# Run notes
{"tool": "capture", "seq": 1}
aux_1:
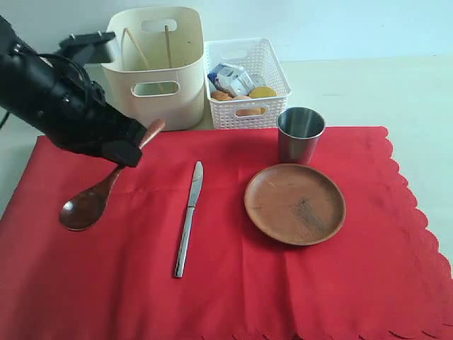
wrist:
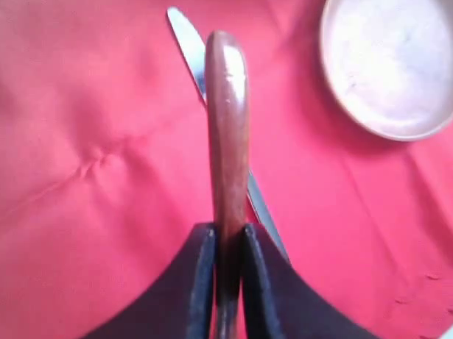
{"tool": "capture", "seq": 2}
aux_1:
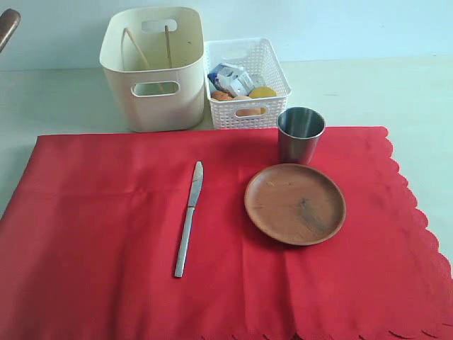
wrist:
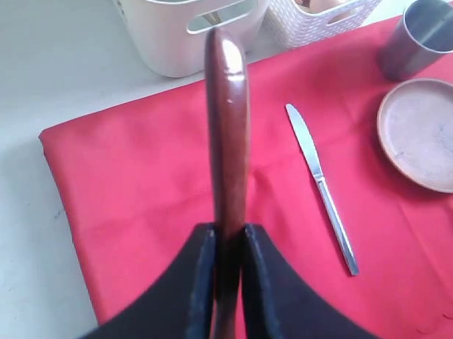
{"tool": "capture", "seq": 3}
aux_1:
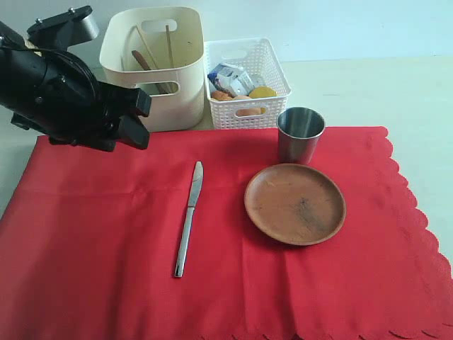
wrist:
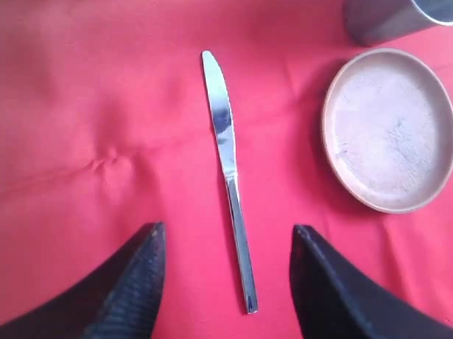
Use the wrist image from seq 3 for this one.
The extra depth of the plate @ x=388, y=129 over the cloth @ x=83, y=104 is 0.080 m.
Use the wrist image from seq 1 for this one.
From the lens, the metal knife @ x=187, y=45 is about 0.248 m away.
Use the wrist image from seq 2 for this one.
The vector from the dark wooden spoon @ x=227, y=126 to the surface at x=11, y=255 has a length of 0.375 m.
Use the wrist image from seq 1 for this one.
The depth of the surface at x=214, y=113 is 0.085 m.
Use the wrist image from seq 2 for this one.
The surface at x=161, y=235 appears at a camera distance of 0.387 m.
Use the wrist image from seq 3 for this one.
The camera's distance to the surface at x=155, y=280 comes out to 0.106 m.
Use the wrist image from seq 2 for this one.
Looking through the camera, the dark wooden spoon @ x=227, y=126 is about 0.087 m away.
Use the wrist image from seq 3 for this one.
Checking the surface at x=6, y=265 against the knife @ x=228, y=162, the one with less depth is the surface at x=6, y=265.
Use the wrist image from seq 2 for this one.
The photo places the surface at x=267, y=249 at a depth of 0.098 m.
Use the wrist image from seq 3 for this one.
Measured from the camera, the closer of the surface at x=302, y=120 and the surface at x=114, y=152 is the surface at x=114, y=152.
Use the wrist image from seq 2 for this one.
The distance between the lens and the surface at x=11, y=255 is 0.376 m.
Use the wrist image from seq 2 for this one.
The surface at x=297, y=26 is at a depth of 0.413 m.
